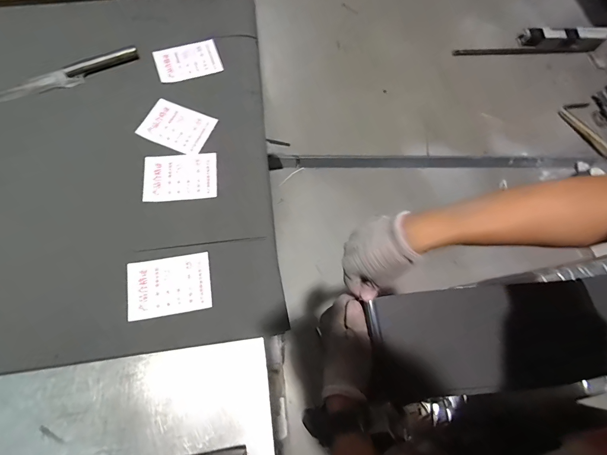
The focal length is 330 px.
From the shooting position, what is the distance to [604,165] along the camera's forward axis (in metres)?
1.468

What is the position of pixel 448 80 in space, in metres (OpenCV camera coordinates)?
(0.801, -0.811, 1.810)

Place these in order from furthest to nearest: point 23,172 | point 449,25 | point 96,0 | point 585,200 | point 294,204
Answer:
1. point 449,25
2. point 294,204
3. point 96,0
4. point 23,172
5. point 585,200

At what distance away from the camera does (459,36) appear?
5.674ft

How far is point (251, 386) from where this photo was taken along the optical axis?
458 millimetres

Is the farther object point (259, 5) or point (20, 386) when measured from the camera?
point (259, 5)

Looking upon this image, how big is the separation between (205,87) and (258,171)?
0.185 metres

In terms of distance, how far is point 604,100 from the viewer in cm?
167.1

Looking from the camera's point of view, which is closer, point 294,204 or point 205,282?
point 205,282

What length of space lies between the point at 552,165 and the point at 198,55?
177.8 centimetres

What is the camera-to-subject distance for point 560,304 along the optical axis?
457 millimetres

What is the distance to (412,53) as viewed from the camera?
1774 millimetres

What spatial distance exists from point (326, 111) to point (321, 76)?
0.188 m

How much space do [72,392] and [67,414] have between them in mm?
26

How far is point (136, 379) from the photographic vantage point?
1.490 ft

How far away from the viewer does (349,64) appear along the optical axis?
1.771m

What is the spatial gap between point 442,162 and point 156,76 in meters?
1.342

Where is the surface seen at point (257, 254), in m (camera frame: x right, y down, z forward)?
(-0.064, 0.037, 0.450)

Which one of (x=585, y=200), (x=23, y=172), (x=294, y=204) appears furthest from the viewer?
(x=294, y=204)

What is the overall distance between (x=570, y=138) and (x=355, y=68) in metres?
1.143

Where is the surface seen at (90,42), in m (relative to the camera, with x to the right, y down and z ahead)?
(-0.398, -0.348, 0.613)

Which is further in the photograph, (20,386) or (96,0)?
(96,0)

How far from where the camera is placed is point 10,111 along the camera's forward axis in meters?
0.410
